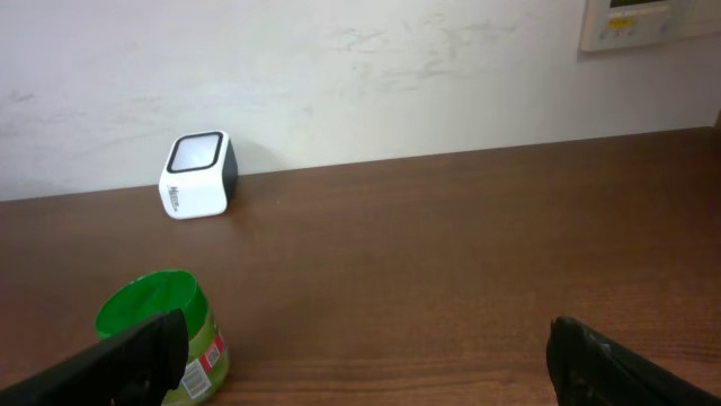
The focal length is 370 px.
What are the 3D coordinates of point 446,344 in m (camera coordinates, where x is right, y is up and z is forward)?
(0.072, -0.114, 0.292)

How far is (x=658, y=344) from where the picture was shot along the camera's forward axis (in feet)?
0.89

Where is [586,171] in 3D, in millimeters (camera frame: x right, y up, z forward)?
(325, 42, 514)

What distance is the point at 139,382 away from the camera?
80mm

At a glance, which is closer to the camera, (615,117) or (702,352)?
(702,352)

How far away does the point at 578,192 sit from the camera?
0.47m

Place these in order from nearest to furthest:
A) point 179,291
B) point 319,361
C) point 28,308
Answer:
point 179,291, point 319,361, point 28,308

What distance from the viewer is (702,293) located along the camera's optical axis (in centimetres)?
30.6

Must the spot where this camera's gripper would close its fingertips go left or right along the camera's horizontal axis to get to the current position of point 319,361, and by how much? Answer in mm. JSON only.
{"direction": "left", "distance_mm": 30}

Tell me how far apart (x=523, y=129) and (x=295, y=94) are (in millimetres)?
378

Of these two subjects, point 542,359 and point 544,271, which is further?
point 544,271

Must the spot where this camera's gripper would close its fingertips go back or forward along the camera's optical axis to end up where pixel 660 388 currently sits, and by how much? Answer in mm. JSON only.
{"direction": "back", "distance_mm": 35}

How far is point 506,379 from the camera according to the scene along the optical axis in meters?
0.26

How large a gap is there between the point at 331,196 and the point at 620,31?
18.87 inches

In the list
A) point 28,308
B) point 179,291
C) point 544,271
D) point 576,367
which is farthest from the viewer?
point 28,308

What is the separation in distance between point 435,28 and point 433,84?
79 mm

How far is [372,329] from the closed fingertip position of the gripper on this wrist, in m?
0.23

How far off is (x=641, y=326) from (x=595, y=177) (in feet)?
0.89

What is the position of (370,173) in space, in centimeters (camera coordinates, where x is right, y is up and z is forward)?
(2.1, 4.6, 59.3)

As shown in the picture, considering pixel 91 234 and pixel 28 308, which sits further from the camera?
pixel 91 234

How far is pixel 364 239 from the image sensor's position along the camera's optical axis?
0.43 metres

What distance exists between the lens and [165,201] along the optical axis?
512 mm

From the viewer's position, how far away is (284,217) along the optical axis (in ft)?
1.65

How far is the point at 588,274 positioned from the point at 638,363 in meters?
0.32

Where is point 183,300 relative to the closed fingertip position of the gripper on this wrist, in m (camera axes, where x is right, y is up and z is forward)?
(-0.117, -0.032, 0.151)

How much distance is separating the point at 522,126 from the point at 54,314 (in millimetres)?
676

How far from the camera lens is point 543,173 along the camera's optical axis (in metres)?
0.53
